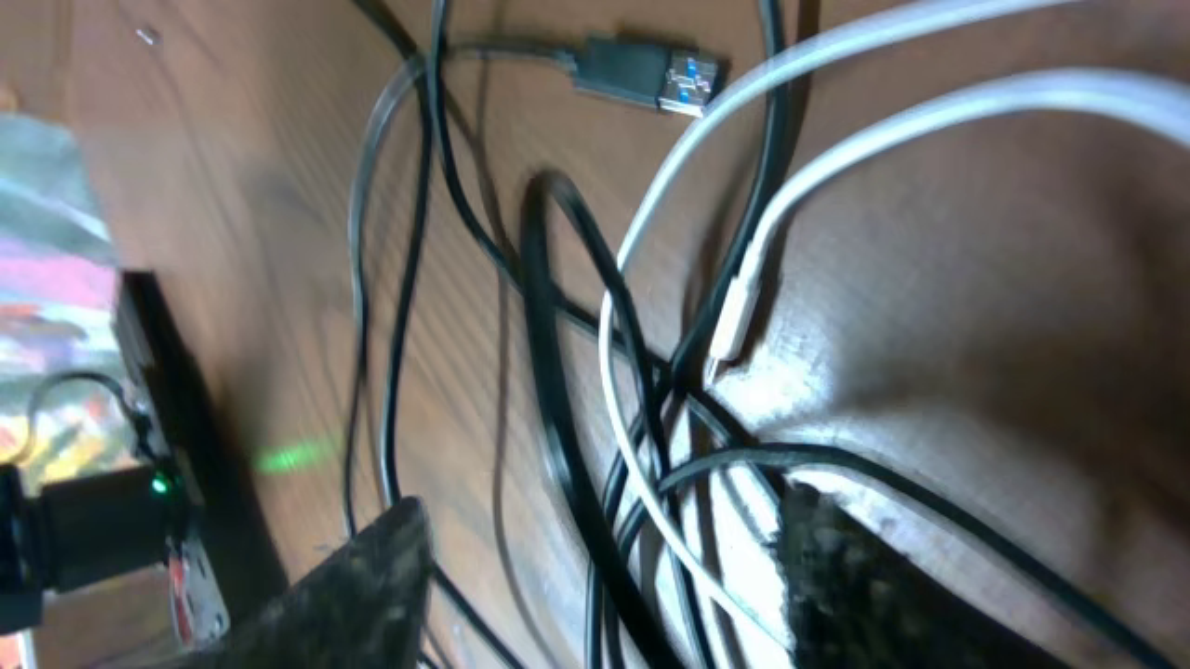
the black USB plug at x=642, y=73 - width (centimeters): 1.5
